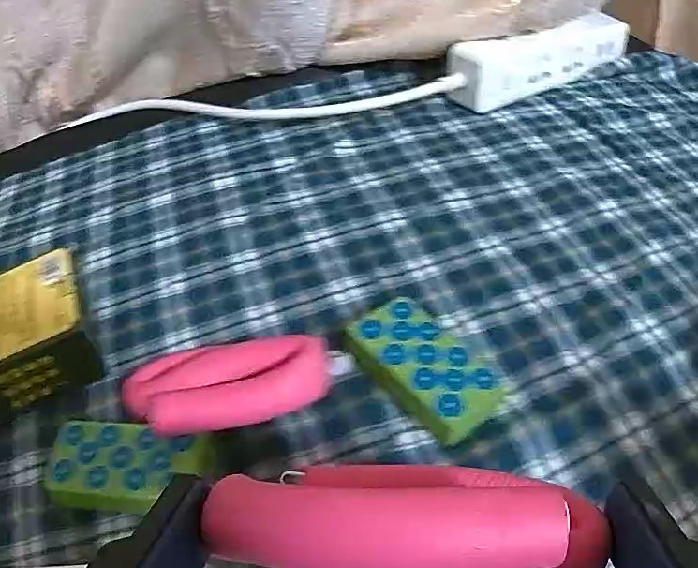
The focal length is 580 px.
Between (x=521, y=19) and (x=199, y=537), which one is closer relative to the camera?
(x=199, y=537)

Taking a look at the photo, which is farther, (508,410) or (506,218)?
(506,218)

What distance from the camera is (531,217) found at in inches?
11.59

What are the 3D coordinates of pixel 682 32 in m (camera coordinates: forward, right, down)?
(0.496, 0.344, -0.276)

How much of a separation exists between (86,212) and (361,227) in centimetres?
17.1

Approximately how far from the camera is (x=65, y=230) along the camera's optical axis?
12.39 inches

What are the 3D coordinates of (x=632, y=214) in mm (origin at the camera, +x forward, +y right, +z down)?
(289, 155, -41)

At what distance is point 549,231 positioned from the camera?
285 mm

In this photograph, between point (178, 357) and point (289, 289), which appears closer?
point (178, 357)

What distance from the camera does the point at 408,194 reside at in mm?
313

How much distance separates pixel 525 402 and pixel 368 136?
0.216 metres

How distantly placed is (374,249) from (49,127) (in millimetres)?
298

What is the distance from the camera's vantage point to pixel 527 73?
385mm

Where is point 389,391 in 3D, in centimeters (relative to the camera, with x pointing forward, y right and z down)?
(21.6, 1.5, 4.1)

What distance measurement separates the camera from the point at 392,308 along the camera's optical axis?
0.762 feet

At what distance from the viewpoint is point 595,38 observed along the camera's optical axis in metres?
0.409

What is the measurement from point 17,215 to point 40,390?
17.4 cm

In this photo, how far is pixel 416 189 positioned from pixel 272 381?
0.163m

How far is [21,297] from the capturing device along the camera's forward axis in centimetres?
23.0

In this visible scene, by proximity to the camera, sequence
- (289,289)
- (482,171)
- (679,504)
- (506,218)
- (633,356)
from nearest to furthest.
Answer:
(679,504) → (633,356) → (289,289) → (506,218) → (482,171)

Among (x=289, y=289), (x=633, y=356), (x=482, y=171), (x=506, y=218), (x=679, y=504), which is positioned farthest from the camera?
(x=482, y=171)

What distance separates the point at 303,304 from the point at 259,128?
0.175 metres

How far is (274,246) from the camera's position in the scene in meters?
0.289
